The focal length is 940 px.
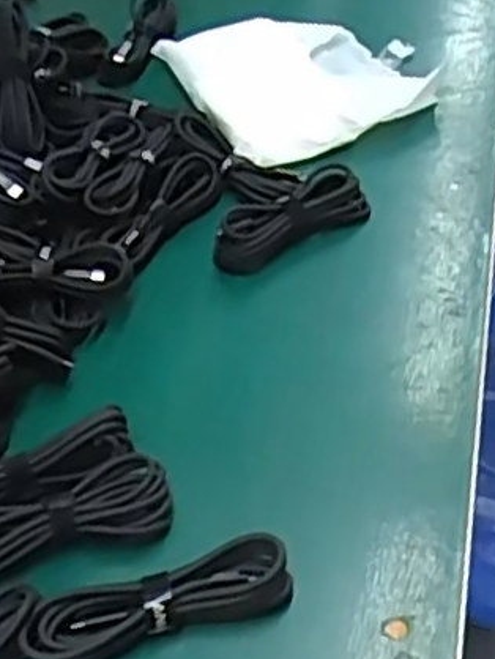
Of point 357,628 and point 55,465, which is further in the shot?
point 55,465

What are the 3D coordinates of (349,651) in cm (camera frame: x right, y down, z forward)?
(4.5, 14.2, 40.4)

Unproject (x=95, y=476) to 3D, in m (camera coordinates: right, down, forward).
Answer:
(-0.074, 0.072, 0.461)

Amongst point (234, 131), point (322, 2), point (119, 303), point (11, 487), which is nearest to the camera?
point (11, 487)

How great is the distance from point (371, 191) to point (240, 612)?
1.058 feet

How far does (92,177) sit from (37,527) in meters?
0.260

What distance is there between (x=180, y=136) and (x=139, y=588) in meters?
0.348

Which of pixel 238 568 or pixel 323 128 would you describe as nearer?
pixel 238 568

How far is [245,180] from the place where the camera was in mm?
641

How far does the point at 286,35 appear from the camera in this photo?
0.769 metres

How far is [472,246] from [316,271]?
0.102m

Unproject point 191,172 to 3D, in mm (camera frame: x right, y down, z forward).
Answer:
(-37, -104, 637)

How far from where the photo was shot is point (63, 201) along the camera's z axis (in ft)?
1.954

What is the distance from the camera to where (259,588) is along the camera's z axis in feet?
1.367

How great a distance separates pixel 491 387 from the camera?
148.5 cm

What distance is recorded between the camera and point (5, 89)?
2.151ft

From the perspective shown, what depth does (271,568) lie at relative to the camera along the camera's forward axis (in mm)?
419

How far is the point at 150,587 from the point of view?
1.381ft

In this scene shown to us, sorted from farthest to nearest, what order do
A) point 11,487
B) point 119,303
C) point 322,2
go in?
point 322,2 → point 119,303 → point 11,487

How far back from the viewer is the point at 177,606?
1.355 feet

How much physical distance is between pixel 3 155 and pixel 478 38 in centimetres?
42.6

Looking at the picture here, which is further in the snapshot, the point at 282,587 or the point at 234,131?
the point at 234,131

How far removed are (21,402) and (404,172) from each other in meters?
0.307
